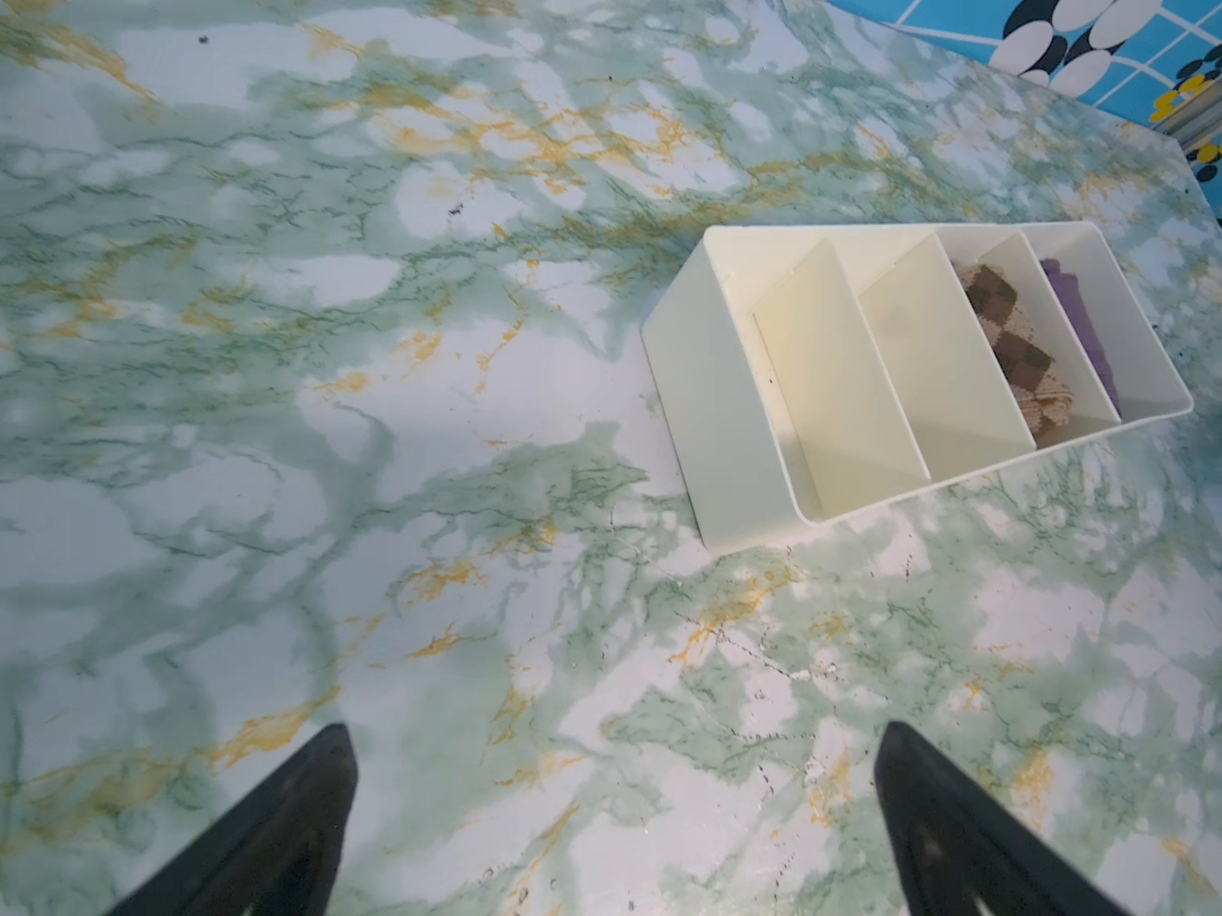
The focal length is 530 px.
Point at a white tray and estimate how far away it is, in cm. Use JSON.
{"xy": [837, 400], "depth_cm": 25.2}
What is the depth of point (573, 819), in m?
0.196
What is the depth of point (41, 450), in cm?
17.7
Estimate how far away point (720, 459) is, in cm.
22.3
